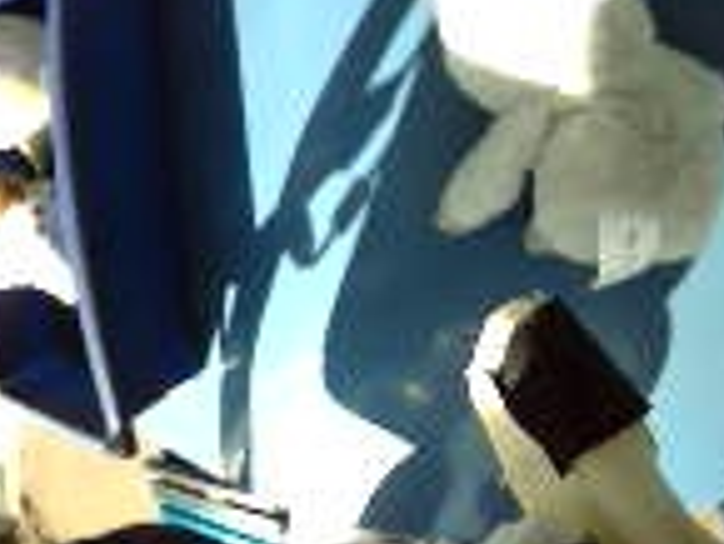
- Which of the point at (12, 506) and the point at (212, 202) is at the front, depth-wise?
Options: the point at (212, 202) | the point at (12, 506)
- the point at (212, 202)
- Is the point at (142, 187) nearer the camera than the point at (476, 187) is?
Options: Yes | No
- No
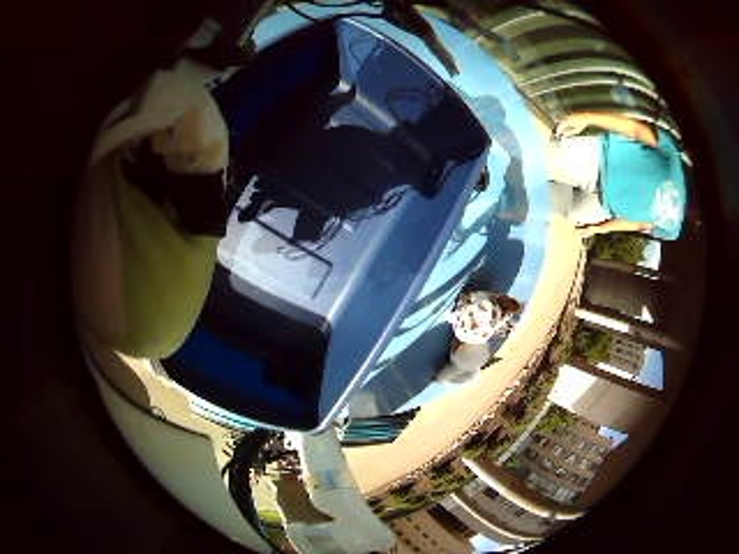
- Which of the point at (239, 305) and the point at (412, 185) is at the front, depth-wise?
Options: the point at (412, 185) | the point at (239, 305)
- the point at (239, 305)
